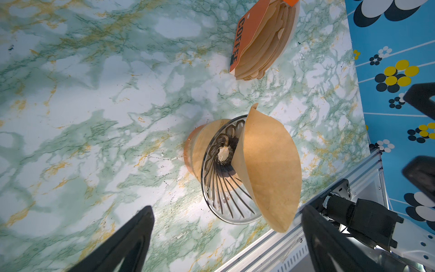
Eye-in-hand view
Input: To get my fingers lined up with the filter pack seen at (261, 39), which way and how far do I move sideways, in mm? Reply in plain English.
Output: The sideways correction needed to align the end effector with the filter pack seen at (261, 39) is 68 millimetres right.
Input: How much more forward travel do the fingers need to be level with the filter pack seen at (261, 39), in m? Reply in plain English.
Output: Ignoring sideways offset, the filter pack seen at (261, 39) is ahead of the fingertips along the tool axis by 0.260 metres.
